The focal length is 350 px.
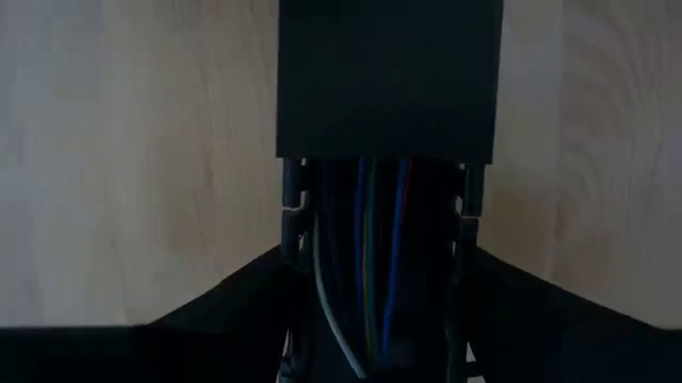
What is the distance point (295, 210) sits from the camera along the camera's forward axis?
96mm

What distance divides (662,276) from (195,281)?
171mm

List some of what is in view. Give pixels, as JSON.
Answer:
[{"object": "cables", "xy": [368, 267]}]

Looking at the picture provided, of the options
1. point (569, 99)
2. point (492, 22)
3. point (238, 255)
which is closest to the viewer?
point (492, 22)

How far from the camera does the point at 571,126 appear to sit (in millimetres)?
117

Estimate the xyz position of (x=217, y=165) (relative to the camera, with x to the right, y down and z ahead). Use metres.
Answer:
(-0.050, -0.012, 0.136)

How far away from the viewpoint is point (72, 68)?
0.467 feet

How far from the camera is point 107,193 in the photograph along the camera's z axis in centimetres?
14.4

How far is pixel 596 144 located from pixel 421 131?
0.073 metres

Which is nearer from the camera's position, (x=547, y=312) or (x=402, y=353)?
(x=547, y=312)

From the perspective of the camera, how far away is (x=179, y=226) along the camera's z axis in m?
0.141

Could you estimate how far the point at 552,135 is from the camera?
0.118 meters

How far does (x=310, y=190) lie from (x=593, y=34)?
108mm

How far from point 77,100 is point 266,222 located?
9.7 cm

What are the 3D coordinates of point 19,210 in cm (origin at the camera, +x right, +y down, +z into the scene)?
(-14.4, 0.7, 15.2)

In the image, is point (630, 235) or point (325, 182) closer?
point (325, 182)

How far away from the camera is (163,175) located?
140 millimetres

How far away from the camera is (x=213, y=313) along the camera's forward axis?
6.1cm
